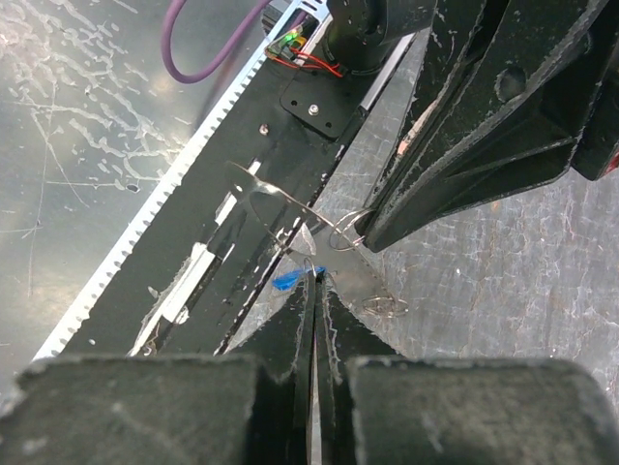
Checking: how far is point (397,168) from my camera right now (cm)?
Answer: 14.6 centimetres.
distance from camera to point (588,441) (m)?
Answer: 0.029 metres.
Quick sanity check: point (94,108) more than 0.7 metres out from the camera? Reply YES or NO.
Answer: NO.
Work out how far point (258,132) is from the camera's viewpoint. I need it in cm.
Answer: 40.8 centimetres.
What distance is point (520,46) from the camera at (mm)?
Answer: 104 millimetres.
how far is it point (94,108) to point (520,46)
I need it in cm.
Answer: 38.6 centimetres.
